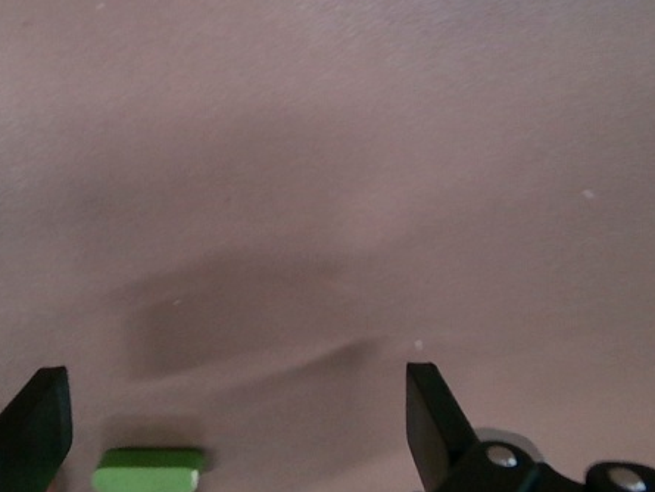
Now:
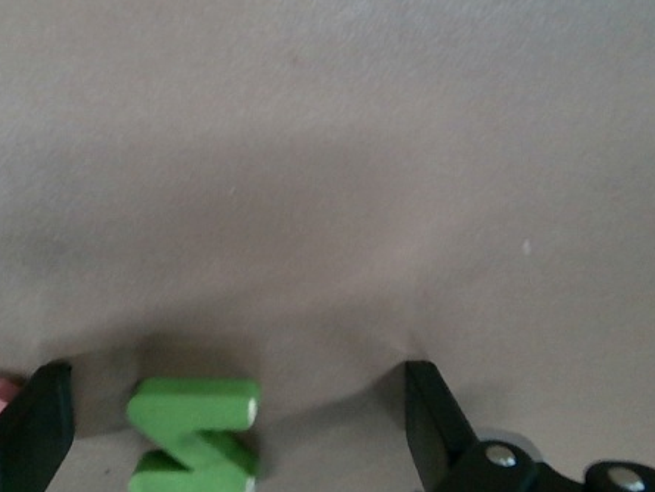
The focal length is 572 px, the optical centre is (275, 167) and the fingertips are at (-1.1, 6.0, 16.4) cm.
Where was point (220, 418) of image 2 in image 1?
[169, 485]
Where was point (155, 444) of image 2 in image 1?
out of view
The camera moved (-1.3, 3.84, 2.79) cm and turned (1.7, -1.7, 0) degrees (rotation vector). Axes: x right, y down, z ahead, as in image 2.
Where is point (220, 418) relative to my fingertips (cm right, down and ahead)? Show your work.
Same point in image 1: (169, 485)
Lens distortion: small
With the camera's turn undone = (169, 485) rotated by (-1.7, 1.7, 0) degrees = (185, 506)
Shift in y = 506 − 418 = 88 px
Pixels from centre = 506 − 167 = 339 px
Depth = (focal length × move down − pixels from centre × move ahead) / shift = (572 × 3.84 − 339 × 2.79) / 88 = (2196.48 − 945.81) / 88 = 1250.67 / 88 = 14.2 cm
Right of the camera = (x − centre x) × depth / focal length = (220 − 275) × 14.2 / 572 = -1.4 cm
Down from the camera = (y − centre y) × depth / focal length = (418 − 167) × 14.2 / 572 = 6.2 cm
From the fingertips = (right, down, depth) − fingertips = (-1.4, 6.2, 14.2) − (-1.1, 6.0, 16.4) = (-0.3, 0.2, -2.2) cm
Is that point where the fingertips would close? yes
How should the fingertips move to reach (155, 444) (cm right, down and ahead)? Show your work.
Same point in image 1: out of view, so can't triangulate
Estimated depth ≈ 14.6 cm
Right of the camera = (x − centre x) × depth / focal length = (155 − 275) × 14.6 / 572 = -3.1 cm
Down from the camera = (y − centre y) × depth / focal length = (444 − 167) × 14.6 / 572 = 7.1 cm
From the fingertips = (right, down, depth) − fingertips = (-3.1, 7.1, 14.6) − (-1.1, 6.0, 16.4) = (-2.0, 1.1, -1.8) cm
Is that point where the fingertips would close? maybe
